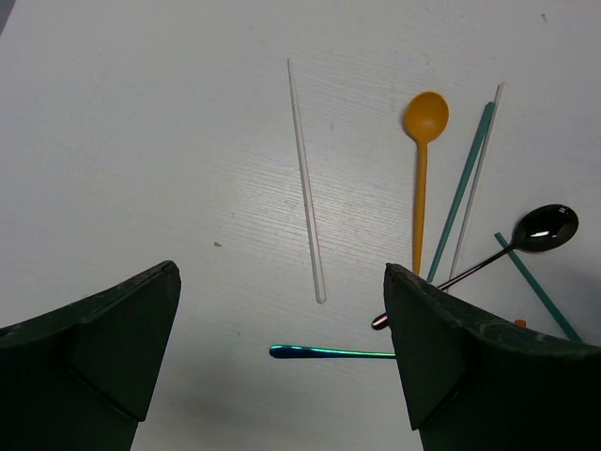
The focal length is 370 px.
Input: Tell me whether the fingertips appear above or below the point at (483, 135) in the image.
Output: The fingertips appear below the point at (483, 135) in the image.
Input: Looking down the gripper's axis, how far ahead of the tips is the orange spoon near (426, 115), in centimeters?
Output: Something like 22.0 centimeters.
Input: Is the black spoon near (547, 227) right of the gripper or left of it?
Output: Easy: right.
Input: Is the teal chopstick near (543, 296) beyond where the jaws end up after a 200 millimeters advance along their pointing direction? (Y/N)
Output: N.
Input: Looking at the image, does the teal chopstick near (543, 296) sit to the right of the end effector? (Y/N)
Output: Y.
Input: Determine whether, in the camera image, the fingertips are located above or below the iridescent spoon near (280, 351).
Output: The fingertips appear above the iridescent spoon near (280, 351) in the camera image.
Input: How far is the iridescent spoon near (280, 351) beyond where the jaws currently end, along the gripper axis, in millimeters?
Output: Something like 38 millimeters.
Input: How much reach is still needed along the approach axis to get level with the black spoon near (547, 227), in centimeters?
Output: Roughly 12.8 centimeters.
